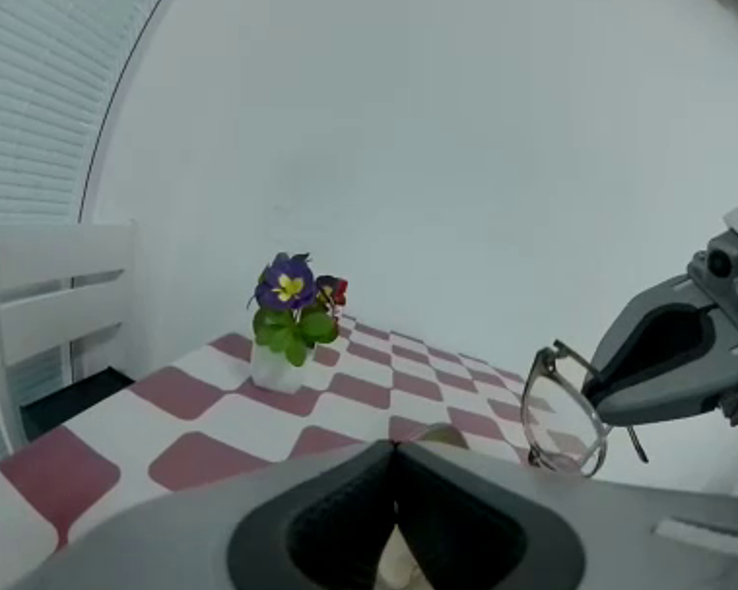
### From the camera, how far is point <472, 123>, in centimeters? Reply in plain English.
From the look of it, point <472, 123> is 63.4 cm from the camera.

### What distance separates point <220, 325> from the camera, in centimeters? Reply in plain English.
From the lens, point <220, 325> is about 76.6 cm away.

### how far apart point <286, 103> and point <220, 325>
(Unit: centimeters) Reply in plain English.
The distance of point <286, 103> from point <220, 325> is about 60.6 cm.

### Point <568, 536> is how far from the camera, in centimeters? Reply in plain English.
The distance between the lens and point <568, 536> is 4.4 cm.

### depth from camera for point <263, 239>
(Unit: centimeters) Reply in plain English.
The camera sees point <263, 239> at a depth of 72.2 cm.

### is the camera less than 10 cm away from point <500, 488>
Yes.

### Tell me how far it is between point <263, 239> and point <568, 536>. (Unit: centimeters) Reply in plain English.
The distance of point <263, 239> from point <568, 536> is about 77.1 cm.

### Point <369, 61> — depth, in centimeters? Reply in plain English.
Measured from the camera, point <369, 61> is 63.1 cm away.

